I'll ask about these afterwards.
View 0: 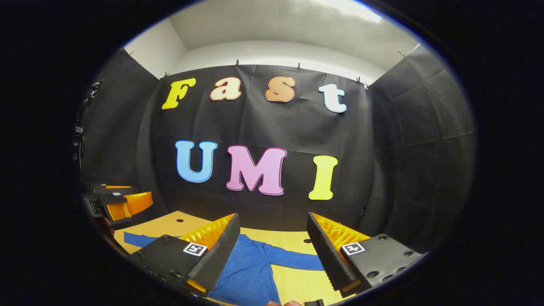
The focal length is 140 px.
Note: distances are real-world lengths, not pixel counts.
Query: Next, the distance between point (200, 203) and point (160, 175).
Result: roughly 43 centimetres
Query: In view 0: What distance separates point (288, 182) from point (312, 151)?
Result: roughly 28 centimetres
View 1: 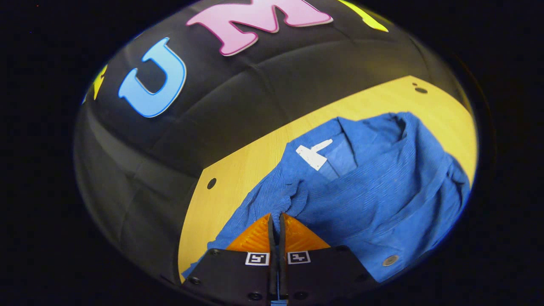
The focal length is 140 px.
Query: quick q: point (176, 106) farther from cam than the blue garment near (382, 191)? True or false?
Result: true
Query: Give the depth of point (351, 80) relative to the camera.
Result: roughly 35 centimetres
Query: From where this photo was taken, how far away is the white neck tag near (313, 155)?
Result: roughly 30 centimetres
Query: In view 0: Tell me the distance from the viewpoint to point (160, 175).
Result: roughly 80 centimetres
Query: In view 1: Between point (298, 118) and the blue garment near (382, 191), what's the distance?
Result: roughly 40 centimetres
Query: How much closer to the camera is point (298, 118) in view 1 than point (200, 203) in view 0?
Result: 33 centimetres
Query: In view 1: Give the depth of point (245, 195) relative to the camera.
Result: roughly 35 centimetres
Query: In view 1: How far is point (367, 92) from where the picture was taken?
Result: roughly 38 centimetres
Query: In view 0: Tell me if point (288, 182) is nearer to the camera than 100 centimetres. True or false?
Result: true
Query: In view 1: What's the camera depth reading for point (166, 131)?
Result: roughly 39 centimetres
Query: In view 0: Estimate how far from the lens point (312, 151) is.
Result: roughly 89 centimetres
